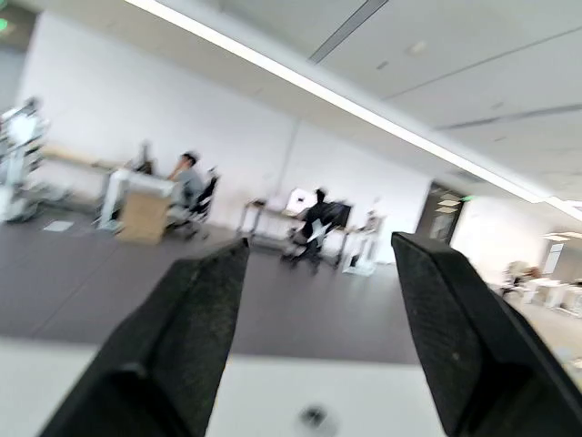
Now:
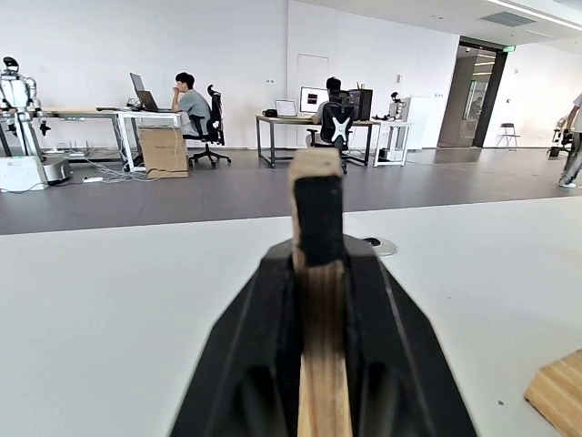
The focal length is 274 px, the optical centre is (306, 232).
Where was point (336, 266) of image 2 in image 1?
moved
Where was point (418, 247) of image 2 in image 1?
[361, 416]
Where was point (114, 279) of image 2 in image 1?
[48, 413]
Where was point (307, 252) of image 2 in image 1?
moved
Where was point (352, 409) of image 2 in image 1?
on the gripper
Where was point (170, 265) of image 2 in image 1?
hidden
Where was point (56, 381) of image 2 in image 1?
out of view
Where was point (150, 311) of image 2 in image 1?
out of view
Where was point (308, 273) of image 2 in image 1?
moved
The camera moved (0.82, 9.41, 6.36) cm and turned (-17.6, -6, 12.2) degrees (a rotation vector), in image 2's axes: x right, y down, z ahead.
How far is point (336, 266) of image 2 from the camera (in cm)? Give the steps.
In image 1: it moved, so can't triangulate
Depth ≈ 7.1 cm
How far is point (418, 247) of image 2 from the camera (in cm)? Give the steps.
In image 1: (361, 416)
Lens distortion: small
With the camera's turn undone = (361, 416) rotated by (17.6, 6, -12.2) degrees = (408, 300)
Shift in y = 300 - 247 = 53 px
Pixels from centre = 300 - 232 = 68 px
Depth = (focal length · move down - pixels from centre · move ahead) / shift = (274 · 9.41 - 68 · 6.36) / 53 = (2578.34 - 432.48) / 53 = 2145.86 / 53 = 40.5 cm
